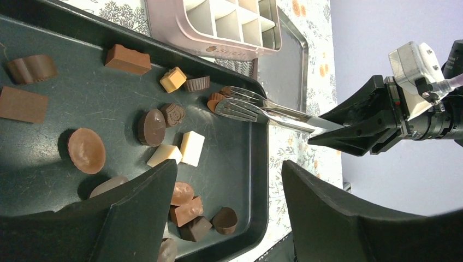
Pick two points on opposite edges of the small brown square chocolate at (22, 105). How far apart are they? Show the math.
Real size ~ 2.0 cm
Endpoints: (20, 120), (25, 91)
Size in pixels = sqrt((25 - 20)**2 + (120 - 91)**2) = 29 px
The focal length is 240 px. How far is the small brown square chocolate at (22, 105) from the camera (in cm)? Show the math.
Depth = focal length * real size / size in pixels = 240 * 2.0 / 29 = 16.6 cm
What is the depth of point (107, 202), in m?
0.08
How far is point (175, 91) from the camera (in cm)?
26.8
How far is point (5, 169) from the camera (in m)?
0.16
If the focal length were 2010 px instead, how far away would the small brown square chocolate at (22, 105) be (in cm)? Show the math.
Depth = focal length * real size / size in pixels = 2010 * 2.0 / 29 = 138.6 cm
